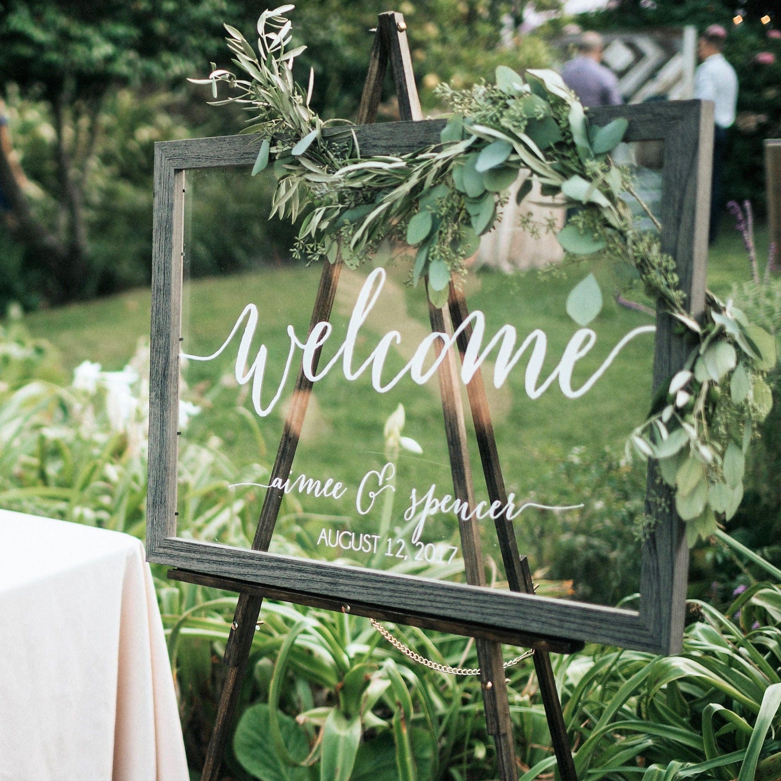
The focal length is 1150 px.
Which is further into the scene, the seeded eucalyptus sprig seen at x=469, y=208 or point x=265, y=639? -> point x=265, y=639
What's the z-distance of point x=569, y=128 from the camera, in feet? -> 4.1
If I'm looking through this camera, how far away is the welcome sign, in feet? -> 4.8
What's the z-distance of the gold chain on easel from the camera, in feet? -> 5.1
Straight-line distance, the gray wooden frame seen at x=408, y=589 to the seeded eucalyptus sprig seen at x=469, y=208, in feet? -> 1.5
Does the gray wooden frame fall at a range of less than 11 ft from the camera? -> Yes
